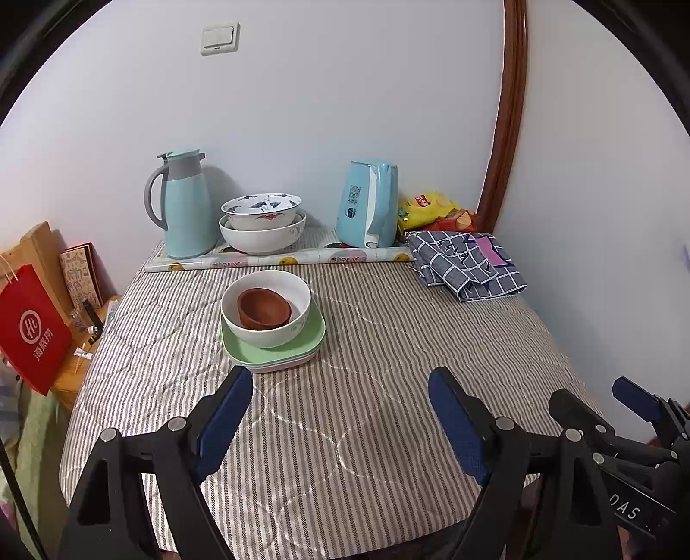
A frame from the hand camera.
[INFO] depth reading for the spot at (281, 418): 0.286 m
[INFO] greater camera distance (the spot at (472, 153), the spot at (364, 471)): the spot at (472, 153)
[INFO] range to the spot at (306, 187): 0.630 m
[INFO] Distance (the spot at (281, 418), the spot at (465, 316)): 0.366 m
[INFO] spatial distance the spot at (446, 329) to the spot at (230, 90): 0.692 m
